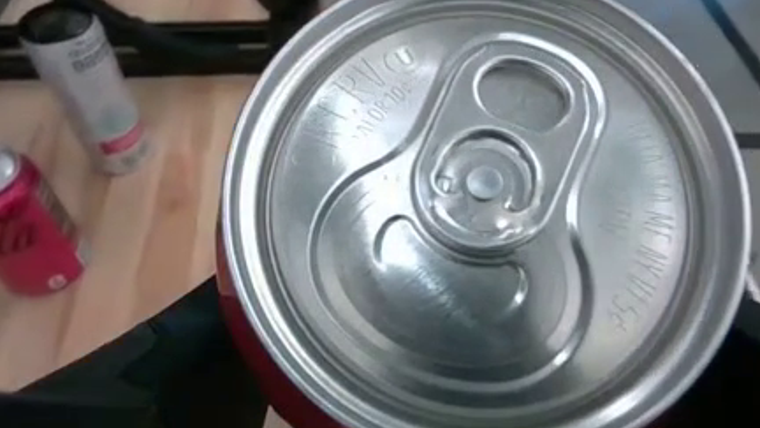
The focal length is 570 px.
**Question:** First claim: the silver-topped red can at (482,238) is nearer the camera than the white can at (65,43). Second claim: the white can at (65,43) is nearer the camera than the silver-topped red can at (482,238). Which is false, the second claim or the first claim? Format: JSON
**Answer:** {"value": "the second claim"}

**Question:** If you cropped inward from the left edge of this photo, which would be cut off first, the white can at (65,43) or the silver-topped red can at (482,238)? Format: JSON
**Answer:** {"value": "the white can"}

**Question:** If a depth map placed the white can at (65,43) at the distance where the silver-topped red can at (482,238) really is, would the mapped distance for the white can at (65,43) be too low or too high? Format: JSON
**Answer:** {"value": "too low"}

**Question:** Would the silver-topped red can at (482,238) have to move rightward in the image to sit directly above or below the white can at (65,43)? Format: JSON
**Answer:** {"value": "no"}

